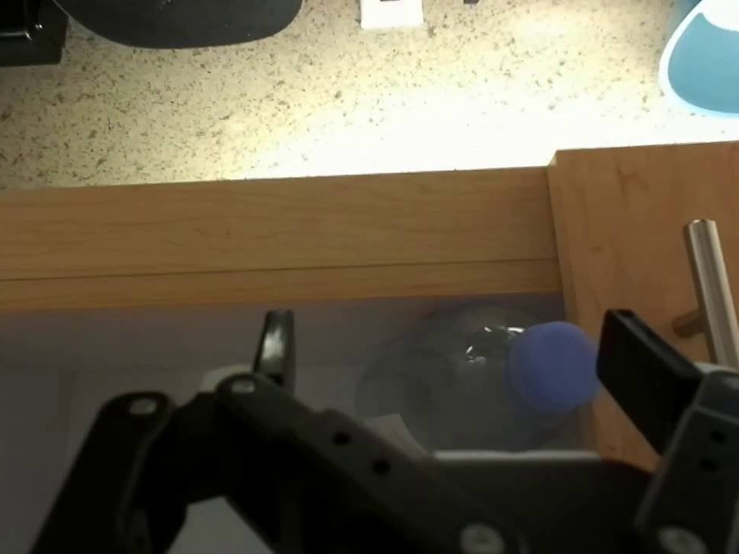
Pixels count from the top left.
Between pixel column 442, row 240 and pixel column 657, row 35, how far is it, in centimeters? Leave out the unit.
52.1
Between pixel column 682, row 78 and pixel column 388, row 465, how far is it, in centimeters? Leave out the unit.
60.7
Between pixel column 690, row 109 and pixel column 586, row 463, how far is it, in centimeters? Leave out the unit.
60.6
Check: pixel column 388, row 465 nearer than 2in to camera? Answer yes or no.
no
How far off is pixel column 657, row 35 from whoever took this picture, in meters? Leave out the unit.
0.641
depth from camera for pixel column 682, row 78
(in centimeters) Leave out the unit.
56.4
